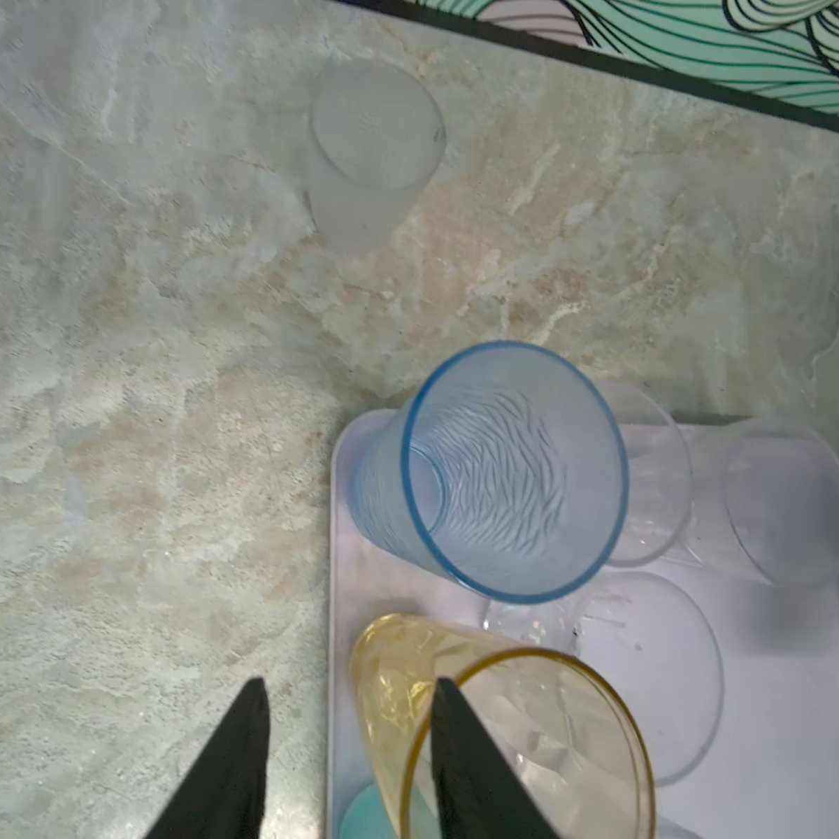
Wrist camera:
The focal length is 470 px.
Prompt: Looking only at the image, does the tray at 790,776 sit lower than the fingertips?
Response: Yes.

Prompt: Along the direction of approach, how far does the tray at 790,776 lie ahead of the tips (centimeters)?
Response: Around 11.8 cm to go.

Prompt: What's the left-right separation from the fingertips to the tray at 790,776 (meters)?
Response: Roughly 0.295 m to the right for the tray at 790,776.

